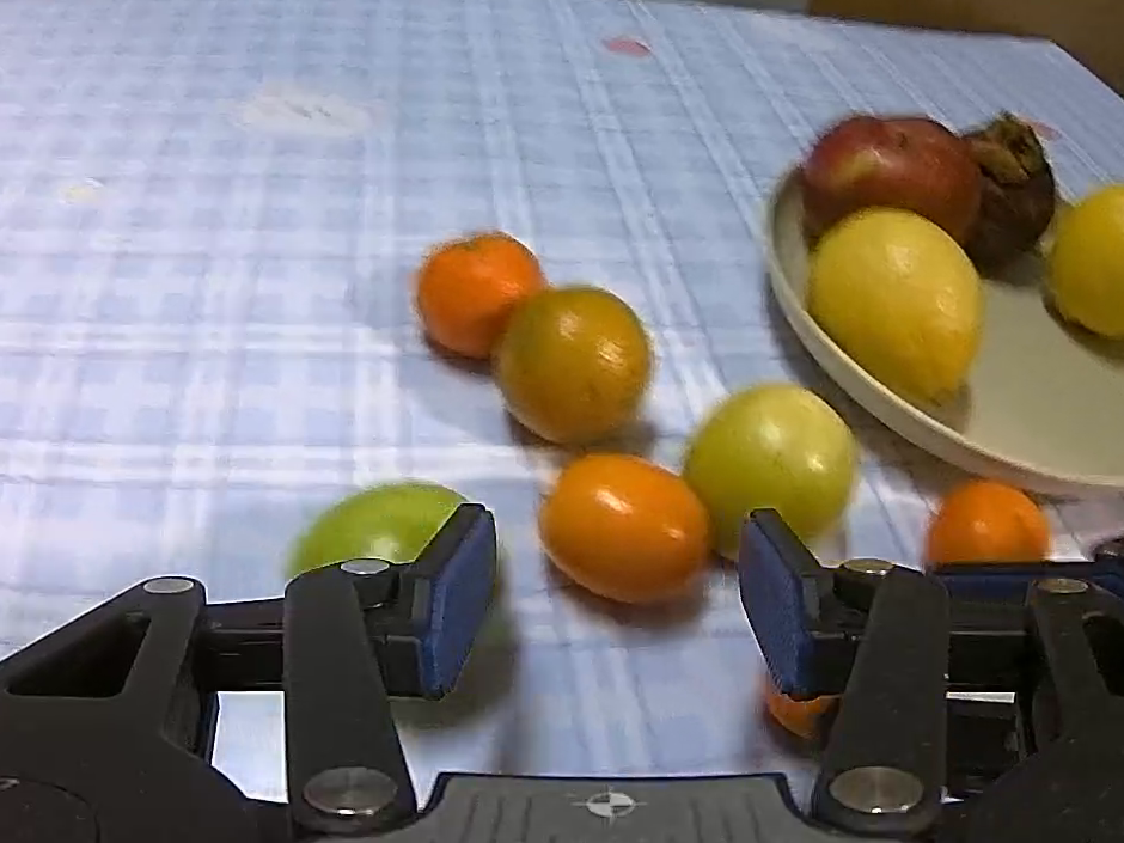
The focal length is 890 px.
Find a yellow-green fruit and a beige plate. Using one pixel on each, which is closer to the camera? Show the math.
Yellow-green fruit: at (770, 468), depth ≈ 20.6 cm
Beige plate: at (1097, 429), depth ≈ 28.2 cm
Depths: 20.6 < 28.2
Closer to the camera: yellow-green fruit
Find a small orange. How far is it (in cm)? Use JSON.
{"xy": [985, 525], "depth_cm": 21.4}
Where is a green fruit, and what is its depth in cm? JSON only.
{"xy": [373, 525], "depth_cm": 17.0}
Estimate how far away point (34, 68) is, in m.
0.36
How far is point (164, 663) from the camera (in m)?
0.07
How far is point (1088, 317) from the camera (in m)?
0.31
